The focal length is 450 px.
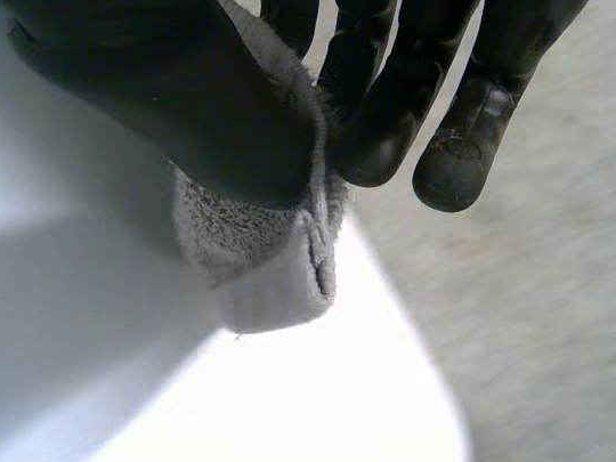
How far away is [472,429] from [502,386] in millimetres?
79

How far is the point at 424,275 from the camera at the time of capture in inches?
23.97

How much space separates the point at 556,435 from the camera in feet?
1.932

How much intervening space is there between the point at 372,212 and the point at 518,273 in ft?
0.652

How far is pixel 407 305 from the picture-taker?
0.625 m

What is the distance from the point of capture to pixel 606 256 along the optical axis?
0.528m

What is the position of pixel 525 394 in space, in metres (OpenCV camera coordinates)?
(0.283, 0.213, 0.593)

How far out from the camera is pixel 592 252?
20.96 inches

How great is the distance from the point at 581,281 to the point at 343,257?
0.287m

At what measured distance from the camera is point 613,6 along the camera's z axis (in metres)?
0.479

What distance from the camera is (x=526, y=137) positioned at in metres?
0.533

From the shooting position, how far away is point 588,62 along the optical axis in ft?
1.629

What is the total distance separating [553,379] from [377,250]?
0.901ft

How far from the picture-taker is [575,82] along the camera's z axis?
505mm

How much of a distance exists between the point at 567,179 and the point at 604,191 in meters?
0.040

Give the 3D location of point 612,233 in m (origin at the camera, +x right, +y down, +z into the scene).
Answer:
(0.352, 0.003, 0.521)

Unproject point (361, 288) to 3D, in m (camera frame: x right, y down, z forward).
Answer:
(0.064, 0.069, 0.547)

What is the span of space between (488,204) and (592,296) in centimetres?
16.1
